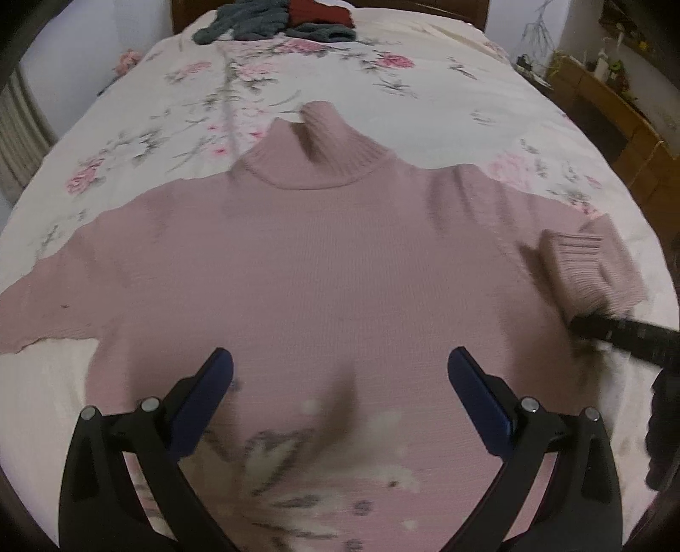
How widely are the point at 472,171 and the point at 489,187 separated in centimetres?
2.8

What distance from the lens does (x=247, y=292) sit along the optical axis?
0.200 meters

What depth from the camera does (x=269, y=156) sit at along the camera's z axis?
0.864 feet

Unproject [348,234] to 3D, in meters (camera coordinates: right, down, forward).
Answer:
(0.007, -0.041, 0.230)

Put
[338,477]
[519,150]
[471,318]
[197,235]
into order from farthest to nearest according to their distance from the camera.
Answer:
[519,150], [197,235], [471,318], [338,477]

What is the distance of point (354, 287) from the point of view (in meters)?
0.206

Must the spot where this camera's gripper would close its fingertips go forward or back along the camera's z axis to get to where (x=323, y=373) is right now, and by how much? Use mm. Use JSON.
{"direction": "forward", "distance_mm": 43}

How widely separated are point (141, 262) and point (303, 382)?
19.6cm

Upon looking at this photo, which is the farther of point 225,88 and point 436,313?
point 225,88

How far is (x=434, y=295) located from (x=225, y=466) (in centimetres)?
20.5

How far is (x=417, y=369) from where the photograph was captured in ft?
0.573

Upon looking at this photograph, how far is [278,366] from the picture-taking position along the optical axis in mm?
175

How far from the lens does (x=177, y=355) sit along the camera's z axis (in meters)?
0.169

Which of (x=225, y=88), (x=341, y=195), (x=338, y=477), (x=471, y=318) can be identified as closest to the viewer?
(x=338, y=477)

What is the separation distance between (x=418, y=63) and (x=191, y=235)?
63.7 cm

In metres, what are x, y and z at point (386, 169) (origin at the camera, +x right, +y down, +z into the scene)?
(0.051, -0.120, 0.263)

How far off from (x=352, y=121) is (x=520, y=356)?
35.1 cm

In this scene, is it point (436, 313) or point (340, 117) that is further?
point (340, 117)

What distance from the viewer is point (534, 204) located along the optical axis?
24.9 centimetres

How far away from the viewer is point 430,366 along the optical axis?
17.5 centimetres

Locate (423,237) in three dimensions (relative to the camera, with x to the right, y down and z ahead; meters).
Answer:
(0.076, -0.039, 0.229)

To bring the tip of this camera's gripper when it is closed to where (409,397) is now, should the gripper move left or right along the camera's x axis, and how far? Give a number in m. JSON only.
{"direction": "right", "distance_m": 0.048}

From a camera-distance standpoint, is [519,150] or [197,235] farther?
[519,150]

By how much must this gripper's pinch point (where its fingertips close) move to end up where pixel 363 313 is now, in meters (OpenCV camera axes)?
(0.017, -0.010, 0.065)

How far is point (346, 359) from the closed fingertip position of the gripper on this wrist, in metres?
0.053

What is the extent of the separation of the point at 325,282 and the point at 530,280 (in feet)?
0.632

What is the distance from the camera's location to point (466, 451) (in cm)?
14.1
